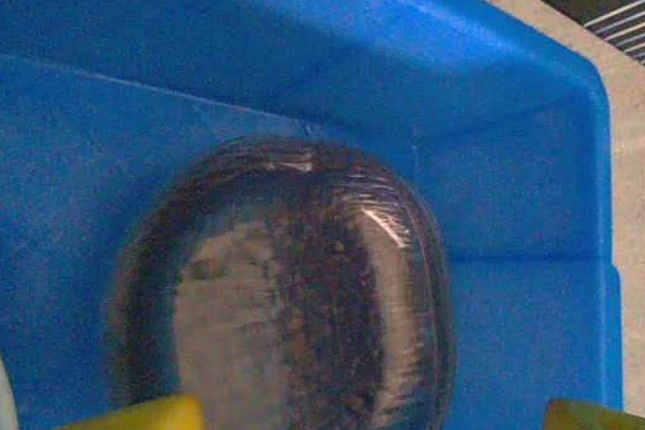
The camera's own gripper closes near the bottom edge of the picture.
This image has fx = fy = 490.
Please say if the brownish translucent plate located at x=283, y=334 is on the left or right of the tool.
Answer:
left
How far forward until the jaws are level with the brownish translucent plate? (Unit: millimeters) Number only.
Answer:
78
How far off is the blue plastic bin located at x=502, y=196 from whoever took this picture? (Unit: millimeters) Number only.
Answer:
209
Would the gripper have to move left or right to meet the blue plastic bin?
Answer:
right
